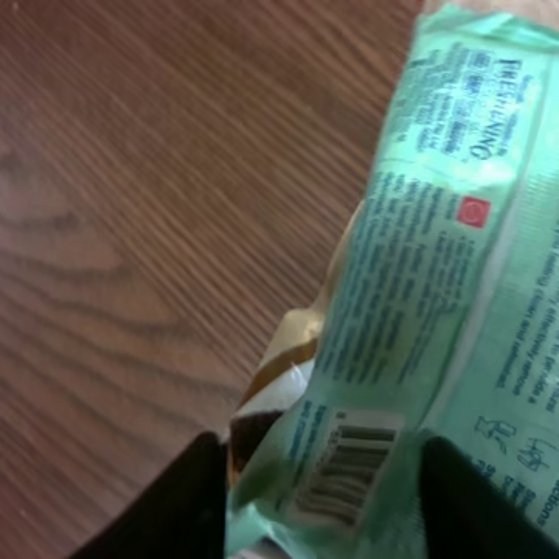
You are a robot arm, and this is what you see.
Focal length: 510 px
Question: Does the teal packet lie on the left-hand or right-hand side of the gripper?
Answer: right

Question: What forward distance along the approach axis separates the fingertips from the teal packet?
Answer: 2.0 cm

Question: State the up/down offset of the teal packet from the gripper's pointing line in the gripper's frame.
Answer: up by 3.7 cm

